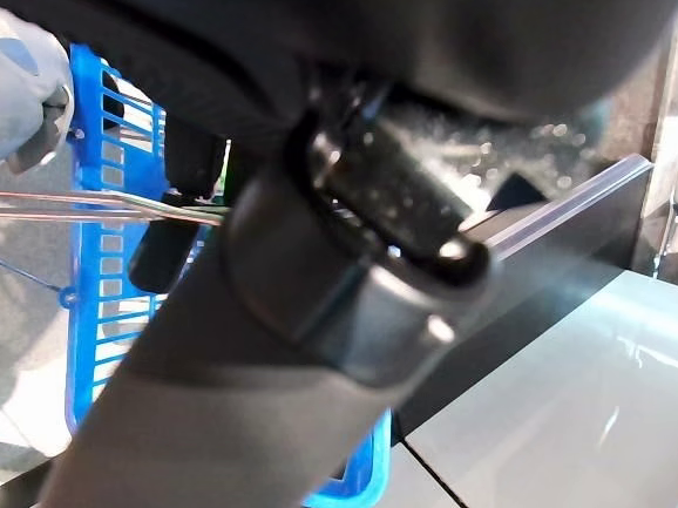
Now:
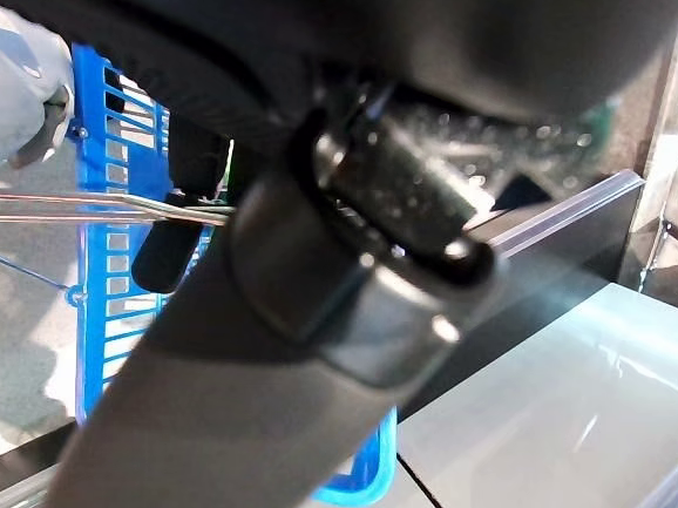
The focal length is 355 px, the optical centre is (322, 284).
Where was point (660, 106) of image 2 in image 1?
[664, 87]
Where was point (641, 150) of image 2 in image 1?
[646, 134]
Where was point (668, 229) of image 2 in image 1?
out of view
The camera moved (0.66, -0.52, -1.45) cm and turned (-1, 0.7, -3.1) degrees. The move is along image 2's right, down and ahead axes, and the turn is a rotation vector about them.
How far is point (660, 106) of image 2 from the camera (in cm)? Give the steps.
In image 1: (664, 87)
Lens distortion: small
Corrected for the turn = (664, 87) rotated by (1, -0.7, 3.1) degrees = (669, 100)
Parallax in x = 669 - 660 = 9 px, too small to triangulate
Depth ≈ 75.8 cm
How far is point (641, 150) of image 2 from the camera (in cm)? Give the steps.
In image 1: (646, 134)
Lens distortion: small
Corrected for the turn = (646, 134) rotated by (1, -0.7, 3.1) degrees = (648, 146)
Parallax in x = 648 - 641 = 7 px, too small to triangulate
Depth ≈ 82.3 cm
